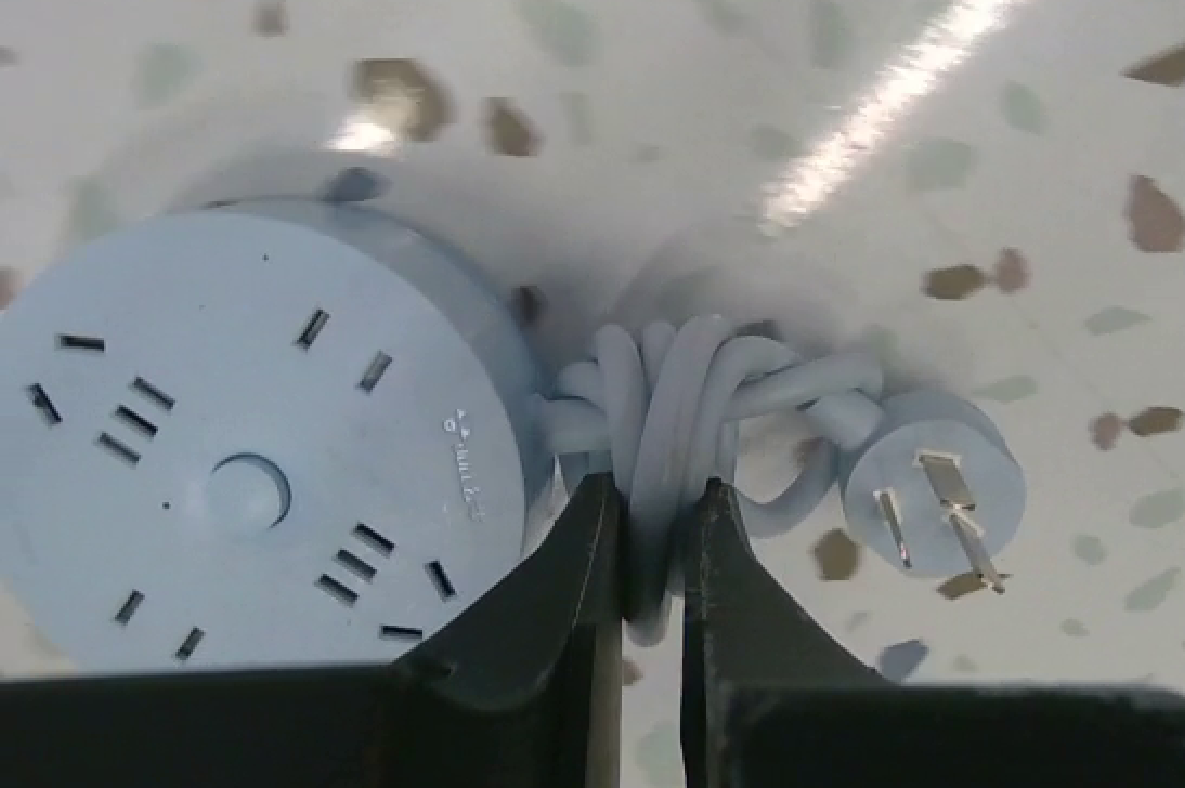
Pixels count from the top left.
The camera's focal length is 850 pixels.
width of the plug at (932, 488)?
About 3.7 cm, judging by the image.

